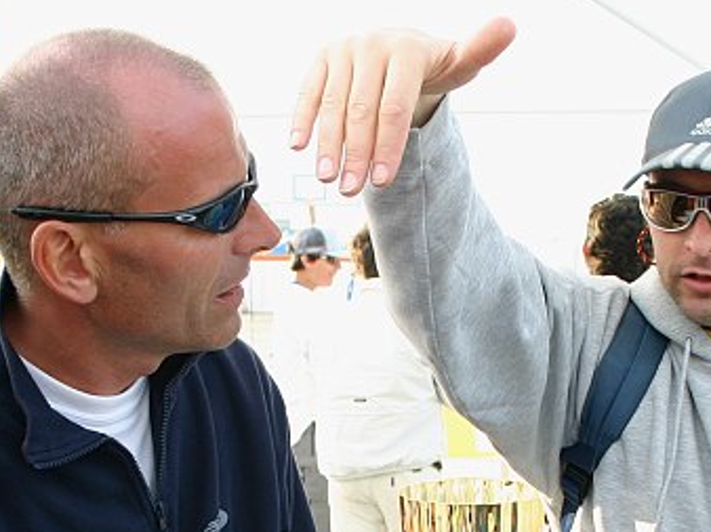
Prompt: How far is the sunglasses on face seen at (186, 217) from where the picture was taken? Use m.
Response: 1.57 metres

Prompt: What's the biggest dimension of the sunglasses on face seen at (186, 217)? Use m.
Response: 0.20 metres

